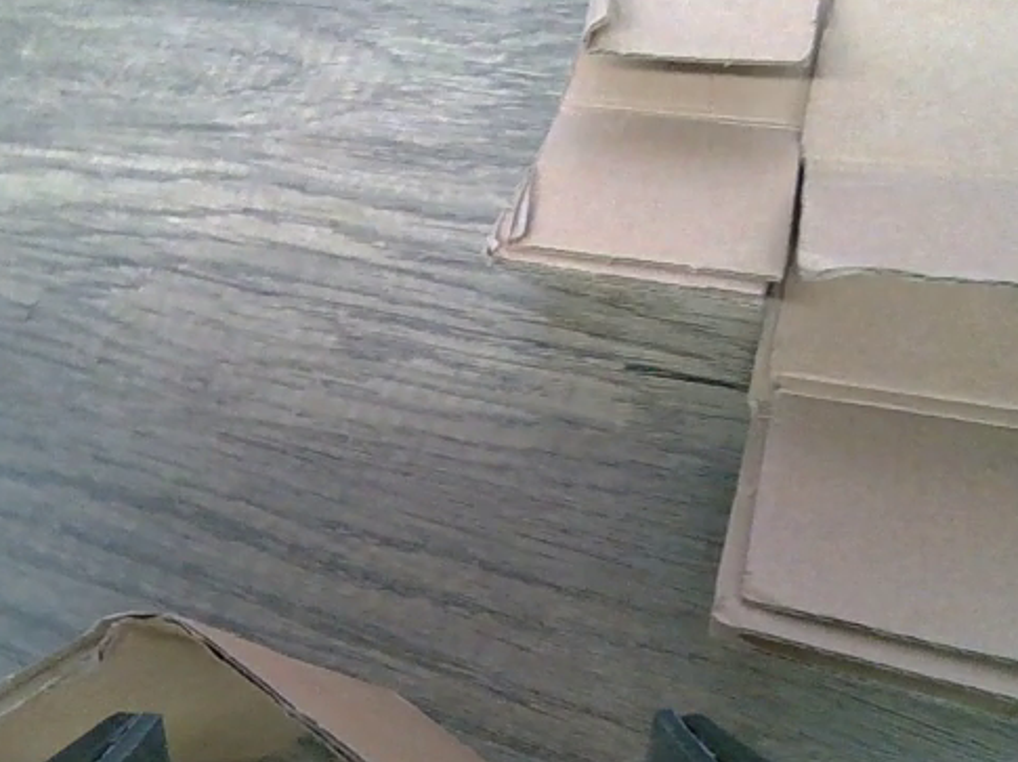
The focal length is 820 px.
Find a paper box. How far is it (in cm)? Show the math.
Pixel: (660, 179)
Edge pixels: (562, 98), (799, 133)
Span in the image = √((799 - 562)² + (133 - 98)²) = 240 px
True span ≈ 5.6 cm
Distance from the camera = focal length · true span / span in the image = 820 · 5.6 / 240 = 19.1 cm
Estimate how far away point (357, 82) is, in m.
0.239
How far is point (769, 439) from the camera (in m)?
0.157
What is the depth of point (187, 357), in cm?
22.6
